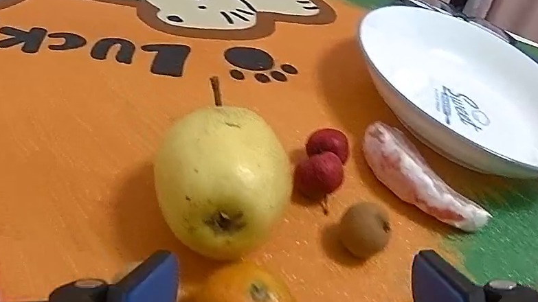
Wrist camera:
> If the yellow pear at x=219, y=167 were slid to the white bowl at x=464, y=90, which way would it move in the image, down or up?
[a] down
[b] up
b
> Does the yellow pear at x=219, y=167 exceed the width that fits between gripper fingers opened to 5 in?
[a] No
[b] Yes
a
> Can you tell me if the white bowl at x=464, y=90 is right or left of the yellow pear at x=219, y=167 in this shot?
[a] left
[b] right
b
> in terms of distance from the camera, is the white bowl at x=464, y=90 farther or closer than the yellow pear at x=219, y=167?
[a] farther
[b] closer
a
